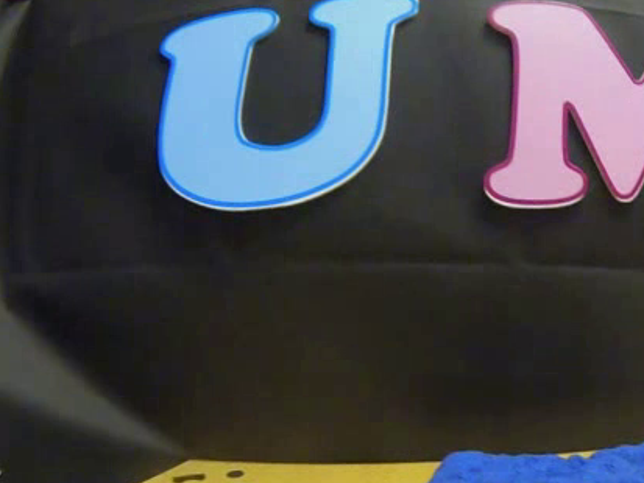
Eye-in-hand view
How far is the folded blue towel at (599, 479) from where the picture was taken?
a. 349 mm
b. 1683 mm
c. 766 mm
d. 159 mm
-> a. 349 mm
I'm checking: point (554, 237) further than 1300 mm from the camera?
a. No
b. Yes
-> a. No
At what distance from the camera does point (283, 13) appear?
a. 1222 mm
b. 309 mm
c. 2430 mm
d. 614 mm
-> d. 614 mm
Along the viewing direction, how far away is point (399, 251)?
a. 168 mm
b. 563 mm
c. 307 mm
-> b. 563 mm
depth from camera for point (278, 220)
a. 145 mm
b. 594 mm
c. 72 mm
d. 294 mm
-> b. 594 mm
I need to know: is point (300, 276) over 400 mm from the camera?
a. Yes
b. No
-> a. Yes
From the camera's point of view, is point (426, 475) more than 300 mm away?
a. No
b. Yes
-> b. Yes
